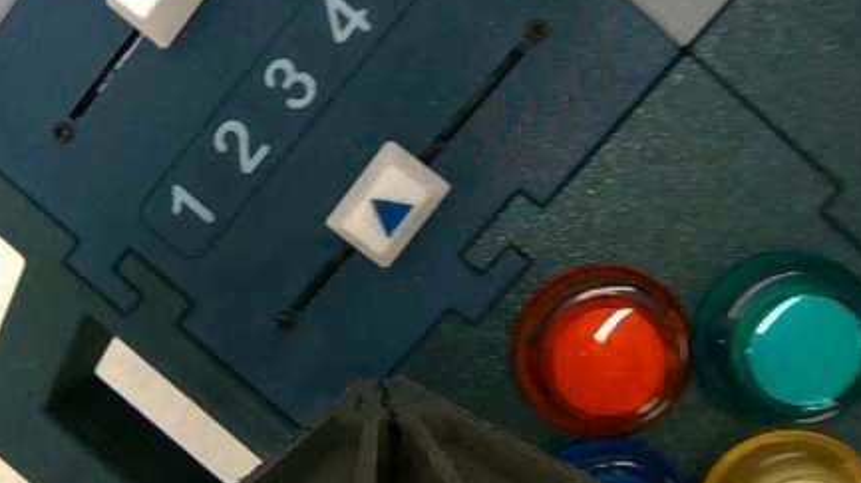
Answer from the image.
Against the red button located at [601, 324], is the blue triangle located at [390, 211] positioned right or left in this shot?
left
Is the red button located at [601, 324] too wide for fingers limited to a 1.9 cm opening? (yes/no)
yes
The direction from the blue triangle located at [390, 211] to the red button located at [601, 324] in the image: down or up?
down
